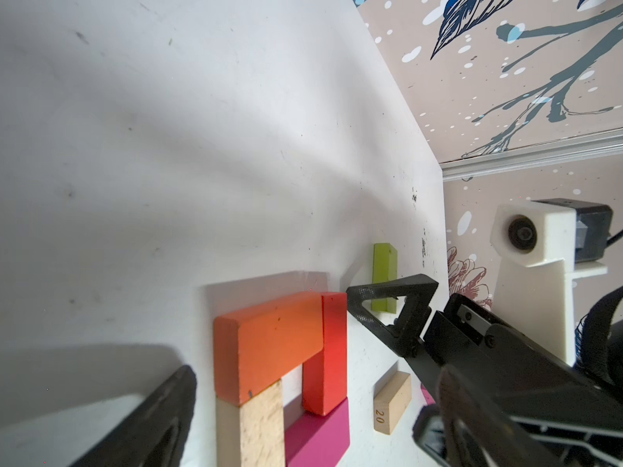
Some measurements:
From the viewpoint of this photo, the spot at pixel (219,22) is 12 centimetres away.
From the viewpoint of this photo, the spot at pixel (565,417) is 10 centimetres away.
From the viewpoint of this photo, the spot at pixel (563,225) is 13 centimetres away.
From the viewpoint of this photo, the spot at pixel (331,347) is 15 centimetres away.
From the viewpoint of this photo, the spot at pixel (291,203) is 15 centimetres away.
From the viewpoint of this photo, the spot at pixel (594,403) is 11 centimetres away.
